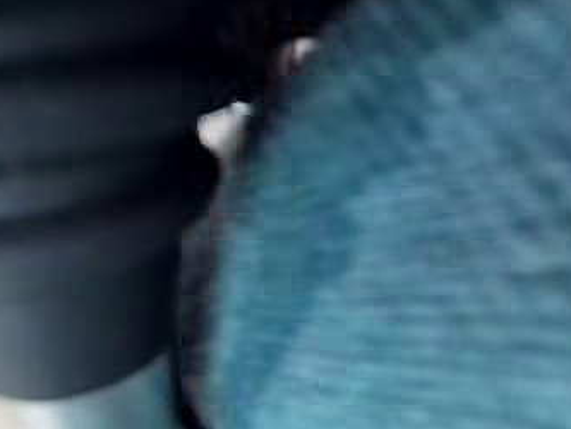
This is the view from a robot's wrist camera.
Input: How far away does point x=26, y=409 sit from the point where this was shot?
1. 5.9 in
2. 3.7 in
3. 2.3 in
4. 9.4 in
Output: 2
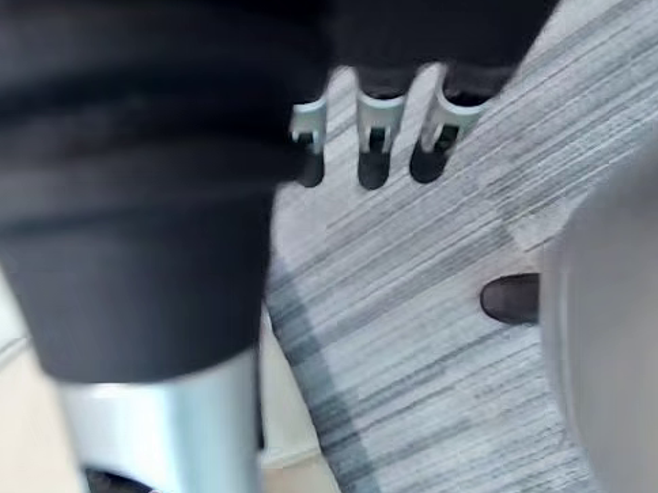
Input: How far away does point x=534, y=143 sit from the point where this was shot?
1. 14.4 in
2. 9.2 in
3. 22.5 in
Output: 3
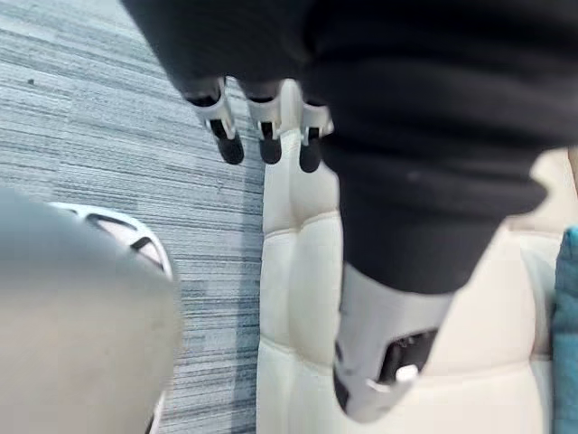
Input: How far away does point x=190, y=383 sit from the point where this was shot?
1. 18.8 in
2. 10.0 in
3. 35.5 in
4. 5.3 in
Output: 1
